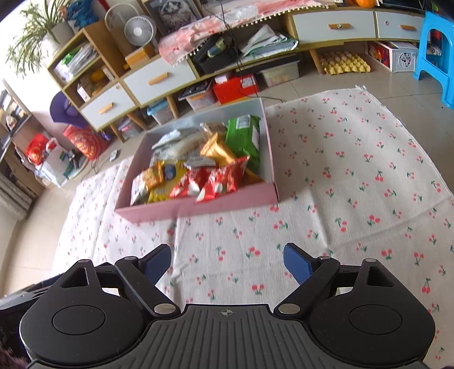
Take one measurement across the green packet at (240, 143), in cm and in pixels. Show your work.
Physical span ≈ 4.7 cm
Edges: (225, 143), (258, 143)
Apparent span = 258 - 225 = 33 px
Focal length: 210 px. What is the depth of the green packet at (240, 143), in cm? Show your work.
Distance from the camera = focal length · physical span / apparent span = 210 · 4.7 / 33 = 29.9 cm
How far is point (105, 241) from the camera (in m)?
0.34
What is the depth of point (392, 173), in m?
0.22
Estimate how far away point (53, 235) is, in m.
1.14
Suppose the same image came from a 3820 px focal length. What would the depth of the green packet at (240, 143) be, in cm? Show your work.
Distance from the camera = focal length · physical span / apparent span = 3820 · 4.7 / 33 = 544.1 cm
